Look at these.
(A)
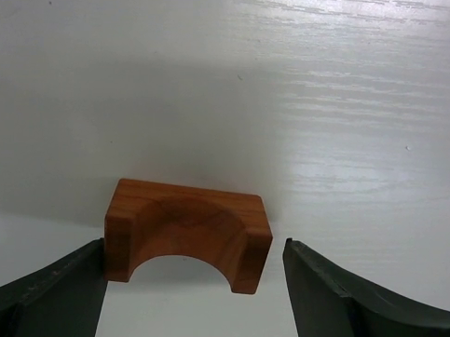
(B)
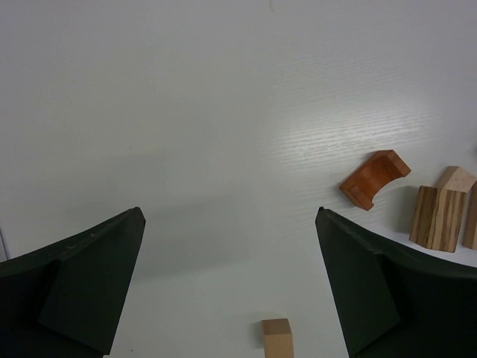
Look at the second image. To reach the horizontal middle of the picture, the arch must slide left.
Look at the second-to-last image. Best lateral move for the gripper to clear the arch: right.
